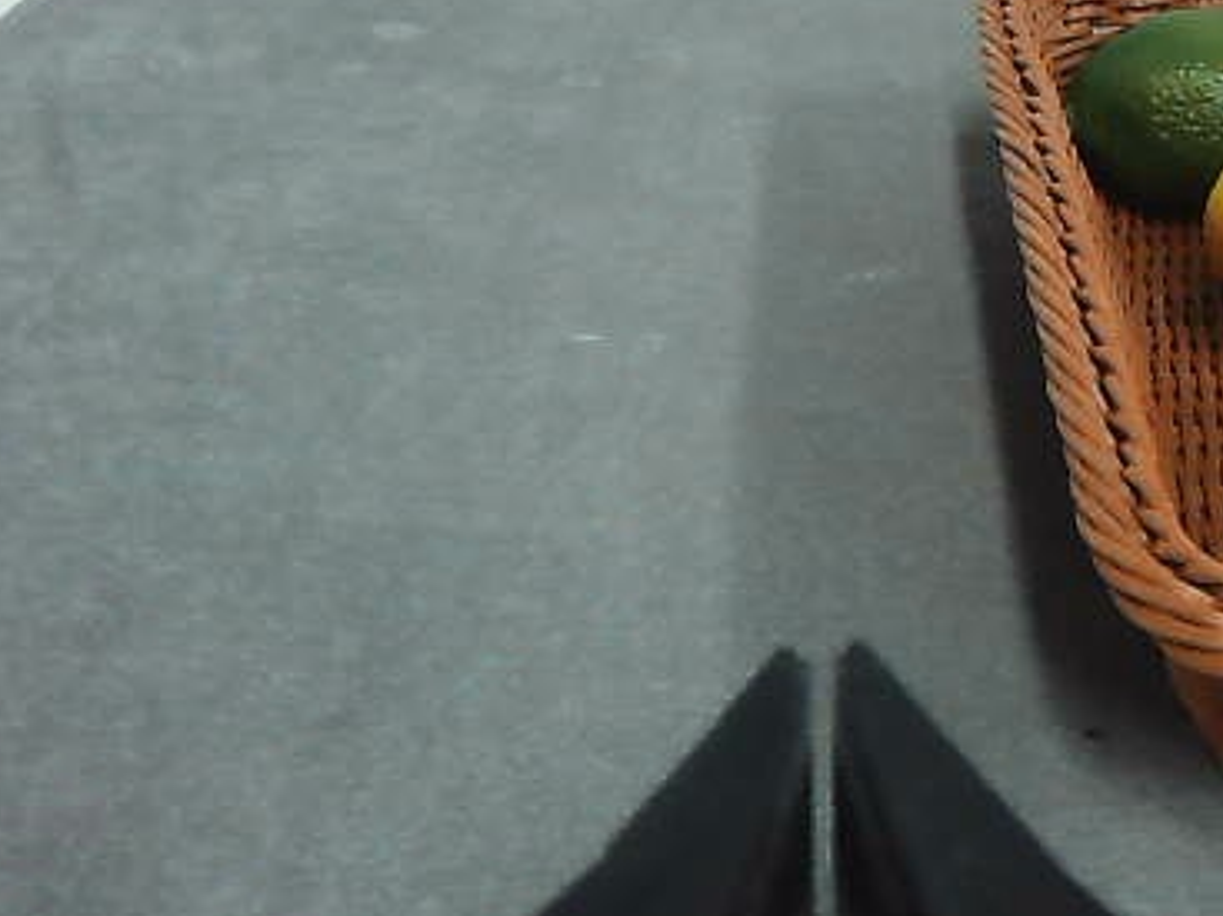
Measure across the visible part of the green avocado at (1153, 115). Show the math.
Actual size ~ 5.6 cm
Edges: (1114, 195), (1208, 8)
Size in the image = sqrt((1208 - 1114)**2 + (195 - 8)**2) = 209 px
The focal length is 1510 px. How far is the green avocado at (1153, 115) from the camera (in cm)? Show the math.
Depth = focal length * actual size / size in the image = 1510 * 5.6 / 209 = 40.5 cm
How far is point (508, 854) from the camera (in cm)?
24.5
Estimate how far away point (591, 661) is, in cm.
28.2
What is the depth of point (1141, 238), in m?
0.410
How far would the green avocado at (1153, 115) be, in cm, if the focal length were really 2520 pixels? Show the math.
Depth = focal length * actual size / size in the image = 2520 * 5.6 / 209 = 67.5 cm
